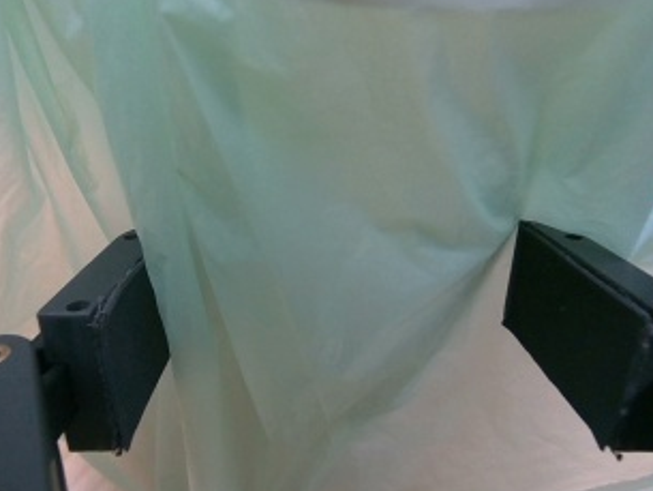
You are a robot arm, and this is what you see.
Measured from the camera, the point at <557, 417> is 16 centimetres away.
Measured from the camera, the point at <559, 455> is 16 centimetres away.
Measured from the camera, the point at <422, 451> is 15 centimetres away.
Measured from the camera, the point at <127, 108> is 8 centimetres away.
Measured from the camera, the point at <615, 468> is 16 centimetres away.
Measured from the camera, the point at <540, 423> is 16 centimetres away.
